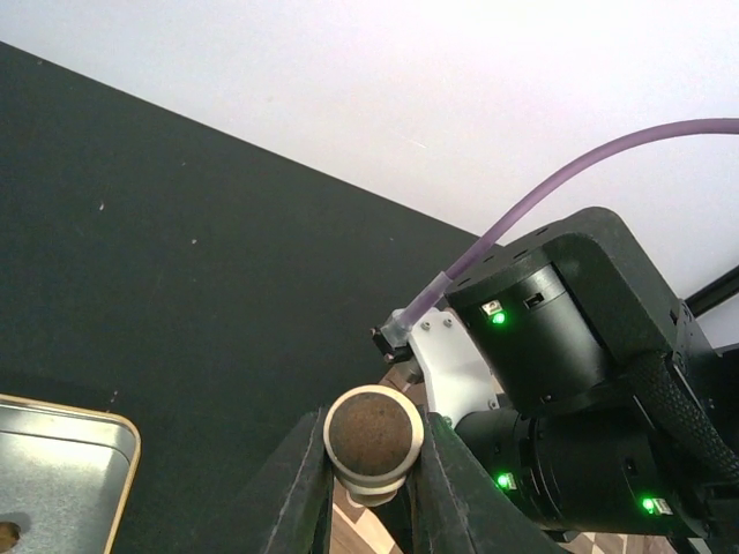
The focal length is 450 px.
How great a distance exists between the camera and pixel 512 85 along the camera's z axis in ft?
1.824

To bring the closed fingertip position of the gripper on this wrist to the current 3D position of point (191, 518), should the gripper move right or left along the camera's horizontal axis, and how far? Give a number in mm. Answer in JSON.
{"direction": "left", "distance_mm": 118}

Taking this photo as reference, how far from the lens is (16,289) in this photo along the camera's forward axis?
33.2 cm

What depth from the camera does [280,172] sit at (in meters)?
0.566

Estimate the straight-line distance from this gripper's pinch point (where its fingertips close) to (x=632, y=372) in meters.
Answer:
0.094

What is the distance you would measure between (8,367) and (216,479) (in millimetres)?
157

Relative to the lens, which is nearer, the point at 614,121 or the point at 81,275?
the point at 81,275

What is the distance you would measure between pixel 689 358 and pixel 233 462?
0.953ft

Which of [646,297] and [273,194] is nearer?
[646,297]

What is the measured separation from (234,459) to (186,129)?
0.393m

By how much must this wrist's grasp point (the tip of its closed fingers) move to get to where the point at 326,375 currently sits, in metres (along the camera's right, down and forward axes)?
(-0.042, 0.052, 0.312)

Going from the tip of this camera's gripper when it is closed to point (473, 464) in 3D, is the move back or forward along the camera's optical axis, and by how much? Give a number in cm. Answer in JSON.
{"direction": "back", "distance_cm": 2.8}

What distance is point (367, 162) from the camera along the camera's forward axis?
634 mm

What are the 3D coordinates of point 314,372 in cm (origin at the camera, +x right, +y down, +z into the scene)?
(-5.1, 8.1, 40.4)

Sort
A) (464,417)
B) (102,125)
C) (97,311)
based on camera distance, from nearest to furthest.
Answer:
1. (464,417)
2. (97,311)
3. (102,125)

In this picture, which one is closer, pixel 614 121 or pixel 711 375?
pixel 711 375

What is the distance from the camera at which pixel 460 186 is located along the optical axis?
66.5 cm

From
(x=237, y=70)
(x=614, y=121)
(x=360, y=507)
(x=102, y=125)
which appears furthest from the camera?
(x=614, y=121)

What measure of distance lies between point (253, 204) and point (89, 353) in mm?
237

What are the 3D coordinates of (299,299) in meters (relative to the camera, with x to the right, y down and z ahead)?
(-0.071, 0.018, 0.450)

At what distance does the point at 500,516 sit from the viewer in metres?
0.054

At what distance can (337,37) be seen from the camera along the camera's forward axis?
20.19 inches

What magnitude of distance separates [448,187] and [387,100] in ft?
0.530

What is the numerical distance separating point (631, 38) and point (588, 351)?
526 millimetres

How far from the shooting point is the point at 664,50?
52.6 centimetres

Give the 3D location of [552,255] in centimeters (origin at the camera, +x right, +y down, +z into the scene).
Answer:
(6.0, -0.8, 14.9)

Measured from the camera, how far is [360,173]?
648 millimetres
